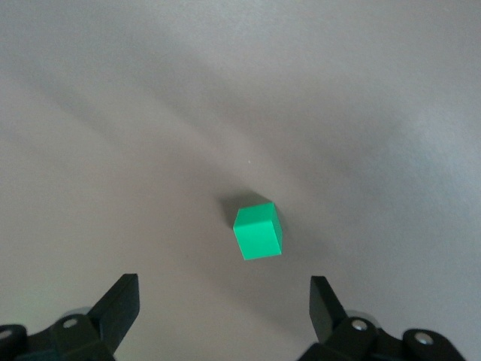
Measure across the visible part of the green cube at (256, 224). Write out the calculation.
Physical size ≈ 4.7 cm
Edges: (252, 206), (264, 257)
Size in pixels = √((264 − 252)² + (257 − 206)²) = 52 px
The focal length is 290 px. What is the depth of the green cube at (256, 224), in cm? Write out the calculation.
Depth = focal length × physical size / size in pixels = 290 × 4.7 / 52 = 26.2 cm
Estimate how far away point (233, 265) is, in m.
0.299
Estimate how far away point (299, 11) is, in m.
0.206
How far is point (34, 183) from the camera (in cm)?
28.9
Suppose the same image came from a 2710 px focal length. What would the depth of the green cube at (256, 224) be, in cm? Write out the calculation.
Depth = focal length × physical size / size in pixels = 2710 × 4.7 / 52 = 244.9 cm
